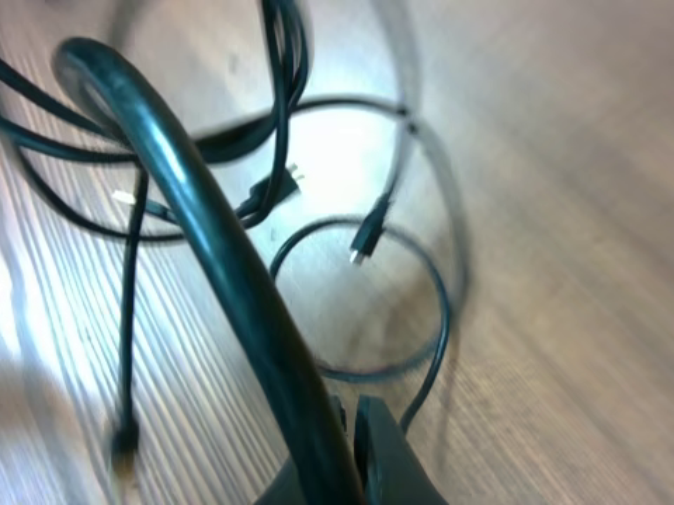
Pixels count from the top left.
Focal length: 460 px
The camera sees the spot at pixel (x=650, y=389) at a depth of 0.275 meters.
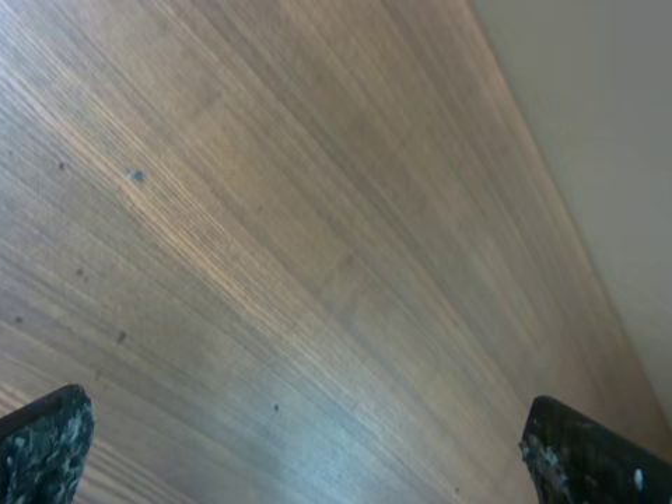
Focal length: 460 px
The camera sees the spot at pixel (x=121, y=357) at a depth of 0.283 meters.
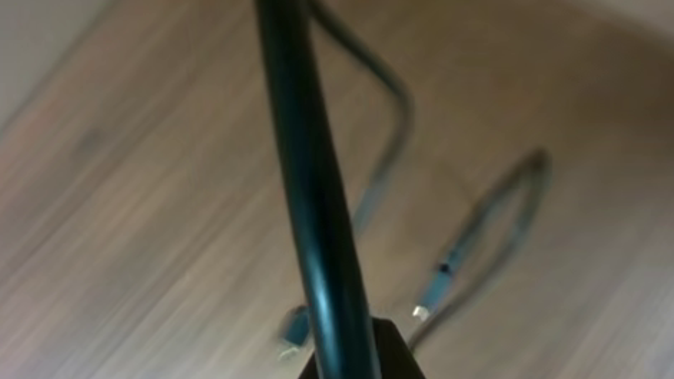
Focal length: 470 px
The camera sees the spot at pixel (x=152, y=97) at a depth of 0.423 meters.
